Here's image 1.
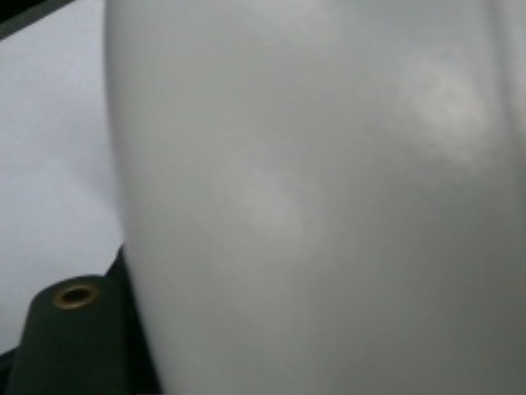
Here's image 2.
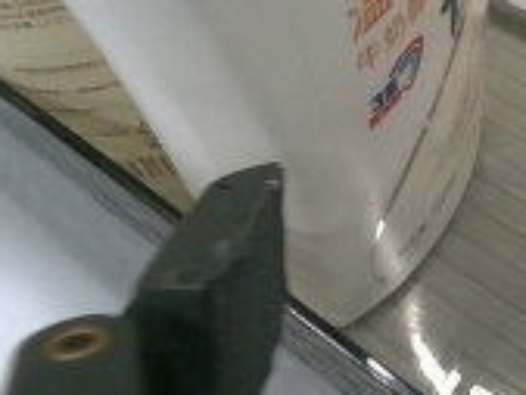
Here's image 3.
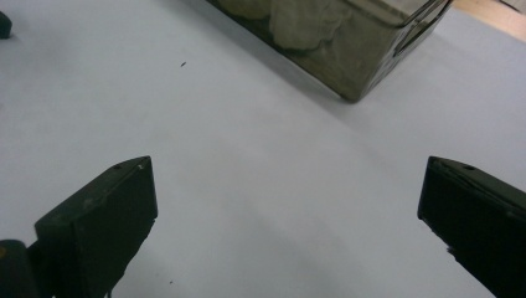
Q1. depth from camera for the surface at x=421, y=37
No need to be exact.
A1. around 239 mm

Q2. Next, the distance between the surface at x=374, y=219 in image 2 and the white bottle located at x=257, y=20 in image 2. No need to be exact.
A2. around 66 mm

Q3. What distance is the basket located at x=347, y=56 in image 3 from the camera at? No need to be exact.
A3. around 195 mm

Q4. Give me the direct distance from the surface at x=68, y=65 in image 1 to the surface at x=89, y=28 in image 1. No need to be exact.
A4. around 54 mm

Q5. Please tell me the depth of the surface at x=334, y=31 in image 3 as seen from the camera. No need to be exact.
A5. around 190 mm

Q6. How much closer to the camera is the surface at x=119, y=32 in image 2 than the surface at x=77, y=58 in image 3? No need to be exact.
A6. 139 mm

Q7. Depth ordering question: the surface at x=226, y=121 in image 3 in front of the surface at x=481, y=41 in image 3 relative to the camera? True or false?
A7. true

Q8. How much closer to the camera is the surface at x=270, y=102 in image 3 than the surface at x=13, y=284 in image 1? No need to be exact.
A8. 137 mm

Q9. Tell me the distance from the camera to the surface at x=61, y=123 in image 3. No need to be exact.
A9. around 207 mm

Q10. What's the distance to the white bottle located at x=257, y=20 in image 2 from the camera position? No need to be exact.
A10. around 96 mm

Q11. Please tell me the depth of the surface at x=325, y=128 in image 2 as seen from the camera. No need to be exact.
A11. around 107 mm

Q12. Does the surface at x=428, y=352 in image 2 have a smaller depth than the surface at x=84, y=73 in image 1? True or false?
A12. true

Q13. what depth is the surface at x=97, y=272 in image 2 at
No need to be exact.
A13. around 231 mm

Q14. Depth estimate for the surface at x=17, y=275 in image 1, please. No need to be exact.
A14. around 365 mm

